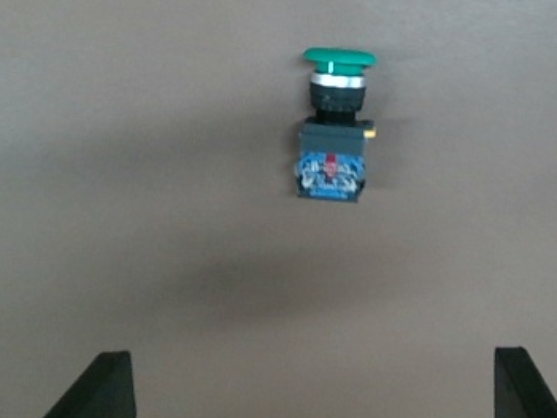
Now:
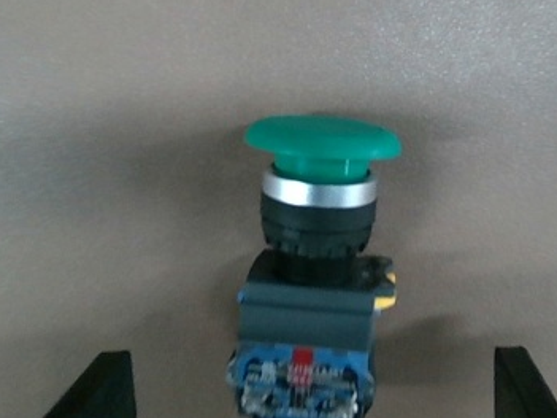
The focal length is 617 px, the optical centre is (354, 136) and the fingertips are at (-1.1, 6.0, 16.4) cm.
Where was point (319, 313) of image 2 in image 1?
[339, 138]
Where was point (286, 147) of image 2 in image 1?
[323, 58]
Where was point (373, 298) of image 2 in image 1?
[364, 131]
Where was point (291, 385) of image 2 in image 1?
[325, 172]
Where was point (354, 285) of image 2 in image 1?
[355, 126]
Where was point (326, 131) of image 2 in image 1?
[342, 52]
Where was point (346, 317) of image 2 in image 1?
[352, 140]
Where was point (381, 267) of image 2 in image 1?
[368, 124]
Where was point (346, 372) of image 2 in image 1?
[351, 166]
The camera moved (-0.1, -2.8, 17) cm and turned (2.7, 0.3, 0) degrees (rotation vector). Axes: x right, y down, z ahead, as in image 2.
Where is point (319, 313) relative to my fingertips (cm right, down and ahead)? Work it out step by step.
Match in image 1: (339, 138)
Lens distortion: small
Without the rotation = (339, 138) rotated by (-2.7, -0.3, 0) degrees = (336, 167)
Disparity in y = 167 - 313 = -146 px
Pixels from centre = 167 - 136 = 31 px
Depth = (focal length * move down - pixels from centre * move ahead) / disparity = (617 * (-2.8) - 31 * 17) / (-146) = (-1727.6 - 527) / (-146) = -2254.6 / (-146) = 15.4 cm
Right of the camera = (x - centre x) * depth / focal length = (319 - 354) * 15.4 / 617 = -0.9 cm
Down from the camera = (y - centre y) * depth / focal length = (313 - 136) * 15.4 / 617 = 4.4 cm
Offset = (right, down, depth) - fingertips = (-0.9, 4.4, 15.4) - (-1.1, 6.0, 16.4) = (0.2, -1.6, -1.0) cm
Between the fingers? maybe
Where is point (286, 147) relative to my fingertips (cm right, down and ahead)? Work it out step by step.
Match in image 1: (323, 58)
Lens distortion: small
Without the rotation = (323, 58) rotated by (-2.7, -0.3, 0) degrees = (320, 87)
Disparity in y = 87 - 147 = -60 px
Pixels from centre = 87 - 136 = -49 px
Depth = (focal length * move down - pixels from centre * move ahead) / disparity = (617 * (-2.8) - (-49) * 17) / (-60) = (-1727.6 - (-833)) / (-60) = -894.6 / (-60) = 14.9 cm
Right of the camera = (x - centre x) * depth / focal length = (286 - 354) * 14.9 / 617 = -1.6 cm
Down from the camera = (y - centre y) * depth / focal length = (147 - 136) * 14.9 / 617 = 0.3 cm
Offset = (right, down, depth) - fingertips = (-1.6, 0.3, 14.9) - (-1.1, 6.0, 16.4) = (-0.5, -5.7, -1.5) cm
Between the fingers? no
